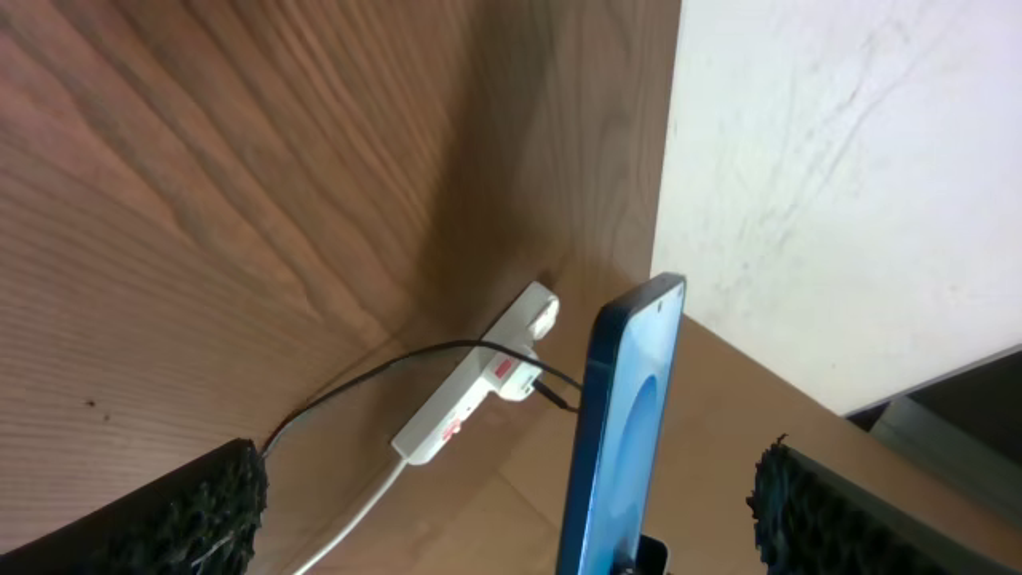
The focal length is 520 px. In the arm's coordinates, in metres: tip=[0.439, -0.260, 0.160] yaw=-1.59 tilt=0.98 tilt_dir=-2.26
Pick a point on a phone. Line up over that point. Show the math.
Phone: at (626, 382)
Where the gripper would land: (88, 90)
Error right in the image ≈ 0.043 m
Error up in the image ≈ -0.029 m
Image right, in the arm's axes = (cos(yaw), sin(yaw)) = (cos(-1.59), sin(-1.59)) = (-0.019, -1.000)
Image up, in the arm's axes = (-sin(yaw), cos(yaw)) = (1.000, -0.019)
Move = error right × image right + error up × image up = 0.043 × (-0.019, -1.000) + (-0.029) × (1.000, -0.019) = (-0.030, -0.042) m
Target = tip + move = (0.439, -0.260) + (-0.030, -0.042) = (0.409, -0.302) m
Distance to move = √((-0.030)² + (-0.042)²) = 0.052 m
Lined up already (within 0.02 m)? 0.052 ≥ 0.02, so no
